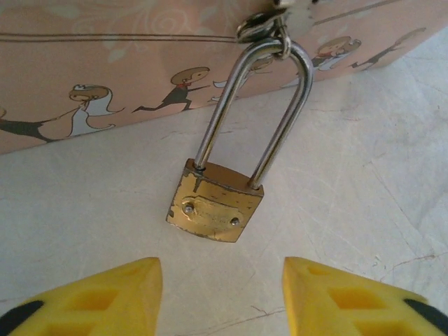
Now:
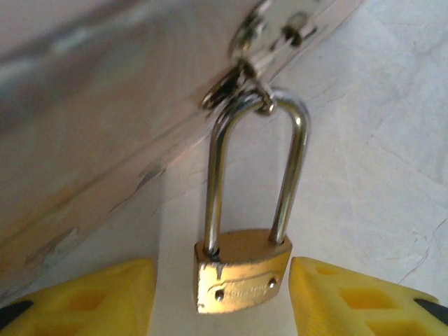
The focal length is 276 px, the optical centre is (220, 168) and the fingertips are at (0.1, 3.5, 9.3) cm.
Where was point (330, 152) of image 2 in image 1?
[328, 159]
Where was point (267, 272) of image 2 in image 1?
[235, 207]
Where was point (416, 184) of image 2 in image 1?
[395, 219]
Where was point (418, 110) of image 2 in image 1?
[420, 160]
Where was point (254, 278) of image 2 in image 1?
[222, 207]
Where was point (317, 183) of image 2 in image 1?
[307, 177]
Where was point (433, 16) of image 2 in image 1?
out of view
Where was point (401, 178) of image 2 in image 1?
[383, 207]
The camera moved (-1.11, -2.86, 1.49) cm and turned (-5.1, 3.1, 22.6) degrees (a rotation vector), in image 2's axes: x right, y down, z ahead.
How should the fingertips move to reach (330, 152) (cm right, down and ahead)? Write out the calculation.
Same point in image 1: (328, 159)
Lens distortion: small
With the camera's turn undone = (328, 159) rotated by (5.1, -3.1, -22.6) degrees = (296, 97)
Disparity in y = 97 − 152 = -55 px
Pixels from centre = 97 − 168 = -71 px
Depth = (focal length × move down − pixels from centre × move ahead) ÷ disparity = (276 × (-2.86) − (-71) × 1.49) ÷ (-55) = (-789.36 − (-105.79)) ÷ (-55) = -683.57 ÷ (-55) = 12.4 cm
Right of the camera = (x − centre x) × depth ÷ focal length = (330 − 220) × 12.4 ÷ 276 = 4.9 cm
Down from the camera = (y − centre y) × depth ÷ focal length = (152 − 168) × 12.4 ÷ 276 = -0.7 cm
From the fingertips = (right, down, depth) − fingertips = (4.9, -0.7, 12.4) − (0.1, 3.5, 9.3) = (4.8, -4.2, 3.1) cm
Would the fingertips close on that exact spot? no
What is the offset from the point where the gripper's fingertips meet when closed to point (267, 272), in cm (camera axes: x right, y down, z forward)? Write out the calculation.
Same point in image 1: (235, 207)
Lens distortion: small
With the camera's turn undone = (235, 207) rotated by (5.1, -3.1, -22.6) degrees = (229, 177)
Disparity in y = 177 − 272 = -95 px
Pixels from centre = 177 − 168 = 9 px
Depth = (focal length × move down − pixels from centre × move ahead) ÷ disparity = (276 × (-2.86) − 9 × 1.49) ÷ (-95) = (-789.36 − 13.41) ÷ (-95) = -802.77 ÷ (-95) = 8.5 cm
Right of the camera = (x − centre x) × depth ÷ focal length = (267 − 220) × 8.5 ÷ 276 = 1.4 cm
Down from the camera = (y − centre y) × depth ÷ focal length = (272 − 168) × 8.5 ÷ 276 = 3.2 cm
From the fingertips = (right, down, depth) − fingertips = (1.4, 3.2, 8.5) − (0.1, 3.5, 9.3) = (1.3, -0.3, -0.8) cm
Would the fingertips close on that exact spot? yes
